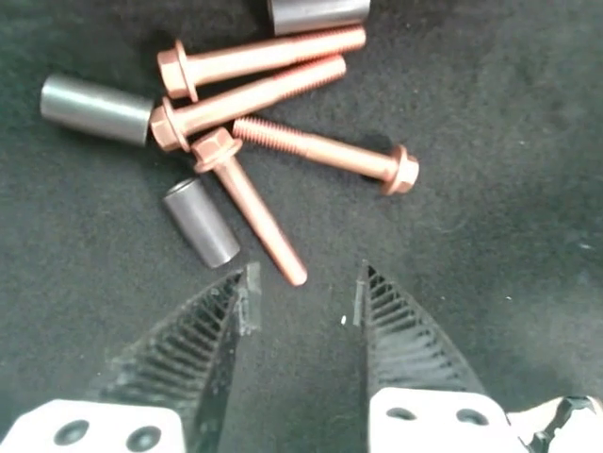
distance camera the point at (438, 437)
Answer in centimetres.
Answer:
The camera is 7.2 cm from the point at (438, 437).
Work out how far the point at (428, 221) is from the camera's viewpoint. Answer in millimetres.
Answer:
Depth: 190 mm.
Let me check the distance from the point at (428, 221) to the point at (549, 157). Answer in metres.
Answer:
My estimate is 0.059 m.
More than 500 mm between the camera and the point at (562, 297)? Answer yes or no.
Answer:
no
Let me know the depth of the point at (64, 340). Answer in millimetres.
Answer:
Roughly 189 mm.
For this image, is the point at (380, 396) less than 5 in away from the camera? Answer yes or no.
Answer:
yes
